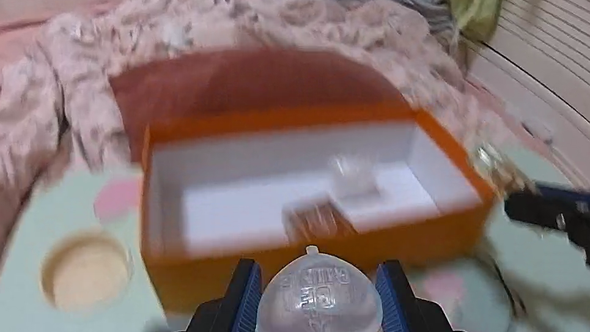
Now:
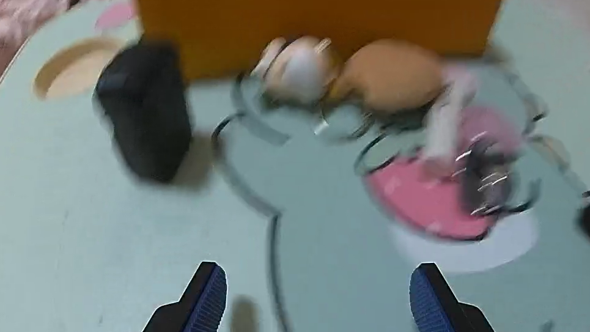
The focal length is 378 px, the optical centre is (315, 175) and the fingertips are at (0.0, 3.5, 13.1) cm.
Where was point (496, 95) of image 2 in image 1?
[480, 304]
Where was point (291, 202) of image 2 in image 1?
out of view
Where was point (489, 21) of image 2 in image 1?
[474, 230]
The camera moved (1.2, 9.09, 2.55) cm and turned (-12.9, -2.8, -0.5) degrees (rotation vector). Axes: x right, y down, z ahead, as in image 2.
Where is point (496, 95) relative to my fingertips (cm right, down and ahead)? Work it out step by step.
Match in image 1: (480, 304)
Lens distortion: too large to triangulate
Depth by eye ≈ 22.9 cm
Right of the camera ≈ 12.2 cm
Down from the camera ≈ -5.4 cm
From the fingertips = (right, down, depth) − fingertips = (12.2, -5.4, 22.9) − (0.0, 3.5, 13.1) = (12.2, -8.9, 9.8) cm
Between the fingers? no
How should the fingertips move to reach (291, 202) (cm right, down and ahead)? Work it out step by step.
Match in image 1: out of view, so can't triangulate
Depth by eye ≈ 16.6 cm
Right of the camera = (x − centre x) × depth / focal length = (291 − 315) × 16.6 / 378 = -1.1 cm
Down from the camera = (y − centre y) × depth / focal length = (202 − 175) × 16.6 / 378 = 1.2 cm
From the fingertips = (right, down, depth) − fingertips = (-1.1, 1.2, 16.6) − (0.0, 3.5, 13.1) = (-1.1, -2.3, 3.5) cm
Between the fingers? no
